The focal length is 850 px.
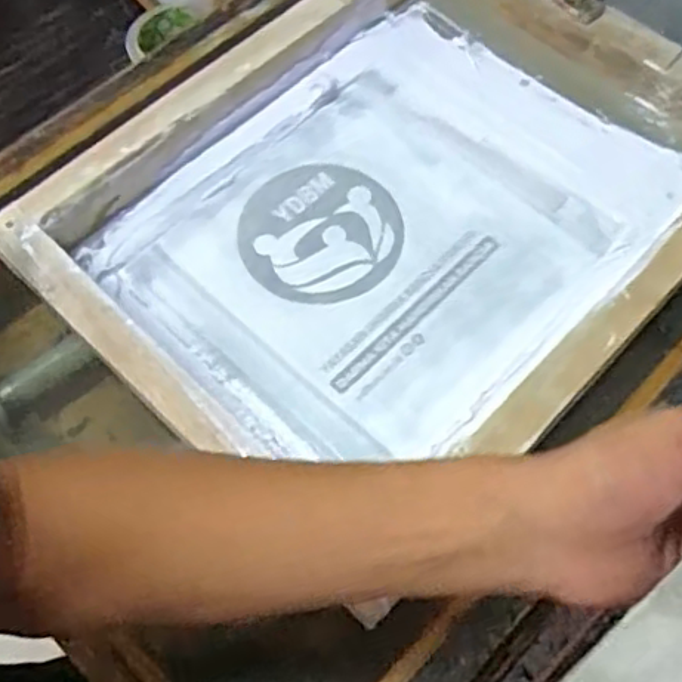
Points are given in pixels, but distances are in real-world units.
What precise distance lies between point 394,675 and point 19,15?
86.9cm

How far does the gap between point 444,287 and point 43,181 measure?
0.286 metres

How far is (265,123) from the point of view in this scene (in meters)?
0.658

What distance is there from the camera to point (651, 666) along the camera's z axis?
32.0 cm

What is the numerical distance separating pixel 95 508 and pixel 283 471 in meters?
0.080

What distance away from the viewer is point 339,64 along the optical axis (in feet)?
2.230

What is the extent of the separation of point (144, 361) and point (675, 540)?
0.314 metres

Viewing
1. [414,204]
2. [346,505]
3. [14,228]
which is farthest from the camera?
[414,204]

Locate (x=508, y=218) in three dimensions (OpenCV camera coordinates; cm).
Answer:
(12.0, -8.9, 61.0)

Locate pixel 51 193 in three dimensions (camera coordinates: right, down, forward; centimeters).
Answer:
(-19.7, -10.1, 57.7)

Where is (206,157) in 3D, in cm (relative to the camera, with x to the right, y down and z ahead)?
(-10.2, -14.0, 64.1)

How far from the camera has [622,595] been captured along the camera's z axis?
0.343 meters

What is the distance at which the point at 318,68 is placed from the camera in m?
0.676

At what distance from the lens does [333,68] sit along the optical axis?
2.223 ft

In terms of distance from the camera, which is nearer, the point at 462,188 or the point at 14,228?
the point at 14,228

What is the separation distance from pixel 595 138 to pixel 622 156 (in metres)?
0.025

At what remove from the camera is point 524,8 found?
0.687 m

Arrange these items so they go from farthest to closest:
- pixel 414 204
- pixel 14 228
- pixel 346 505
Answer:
pixel 414 204 → pixel 14 228 → pixel 346 505

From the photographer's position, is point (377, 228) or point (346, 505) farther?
point (377, 228)

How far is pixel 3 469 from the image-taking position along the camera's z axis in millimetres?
364

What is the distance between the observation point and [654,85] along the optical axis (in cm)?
64.6

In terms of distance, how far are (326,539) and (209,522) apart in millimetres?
49
